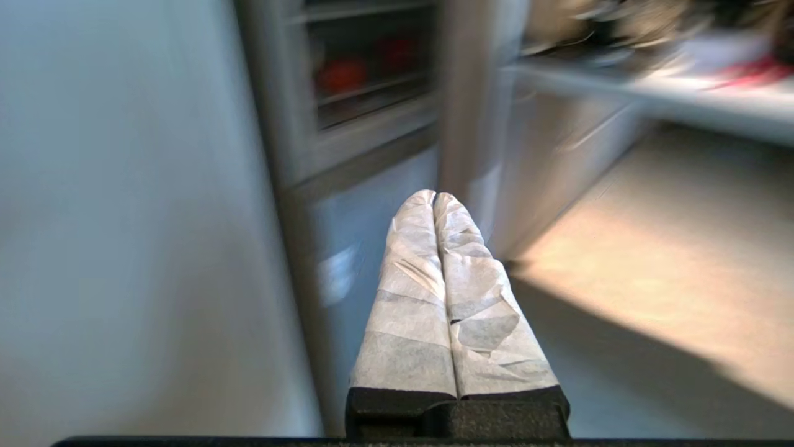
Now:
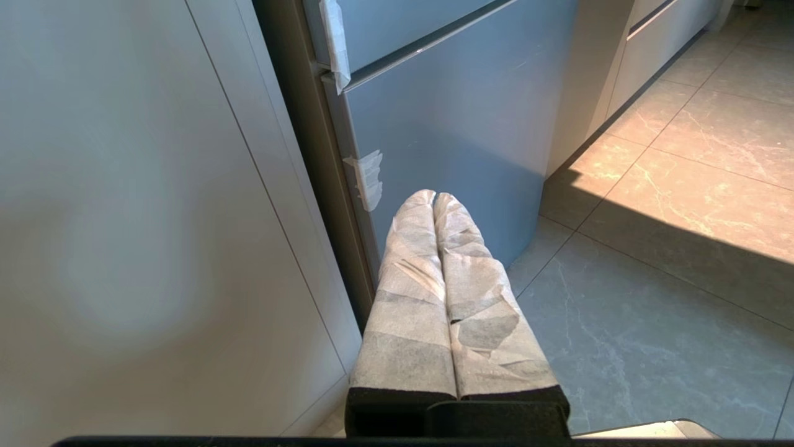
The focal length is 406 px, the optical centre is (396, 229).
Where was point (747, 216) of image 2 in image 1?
[672, 312]
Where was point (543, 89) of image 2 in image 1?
[494, 196]
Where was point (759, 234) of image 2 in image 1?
[683, 330]
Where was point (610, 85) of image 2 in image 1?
[554, 188]
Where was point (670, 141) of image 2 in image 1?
[606, 239]
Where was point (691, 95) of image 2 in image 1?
[623, 199]
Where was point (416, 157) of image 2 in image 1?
[381, 254]
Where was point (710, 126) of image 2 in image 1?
[639, 228]
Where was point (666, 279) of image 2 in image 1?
[605, 369]
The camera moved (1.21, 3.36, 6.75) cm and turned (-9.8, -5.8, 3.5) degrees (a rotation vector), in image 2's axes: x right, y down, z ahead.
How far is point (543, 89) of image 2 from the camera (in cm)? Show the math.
In image 1: (494, 196)
Lens distortion: small
Without the rotation = (494, 196) rotated by (9.8, 5.8, -3.5) degrees = (538, 115)
Disparity in y = 115 - 89 = 26 px
Pixels from centre = 115 - 229 = -114 px
Depth = (focal length · move down - pixels from centre · move ahead) / disparity = (406 · 3.36 - (-114) · 6.75) / 26 = (1364.16 - (-769.5)) / 26 = 2133.66 / 26 = 82.1 cm
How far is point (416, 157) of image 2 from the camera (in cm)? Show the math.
In image 1: (381, 254)
Lens distortion: small
Without the rotation = (381, 254) rotated by (9.8, 5.8, -3.5) degrees = (422, 184)
Disparity in y = 184 - 157 = 27 px
Pixels from centre = 184 - 229 = -45 px
Depth = (focal length · move down - pixels from centre · move ahead) / disparity = (406 · 3.36 - (-45) · 6.75) / 27 = (1364.16 - (-303.75)) / 27 = 1667.91 / 27 = 61.8 cm
